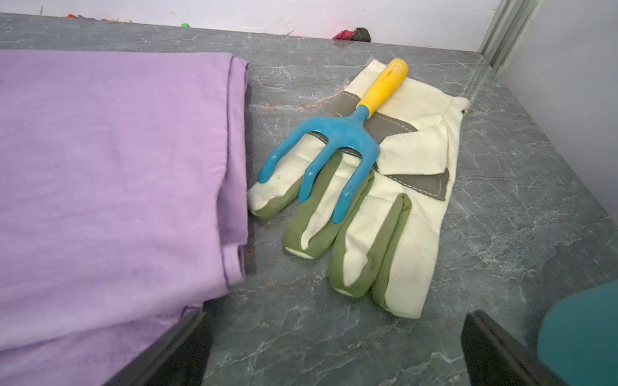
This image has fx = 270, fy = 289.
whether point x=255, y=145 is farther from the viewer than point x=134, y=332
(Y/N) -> Y
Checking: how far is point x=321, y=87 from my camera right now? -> 11.8 inches
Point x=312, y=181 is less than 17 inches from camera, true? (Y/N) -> Y
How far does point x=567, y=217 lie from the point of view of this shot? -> 8.3 inches
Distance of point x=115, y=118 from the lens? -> 8.0 inches
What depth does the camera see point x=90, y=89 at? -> 8.6 inches
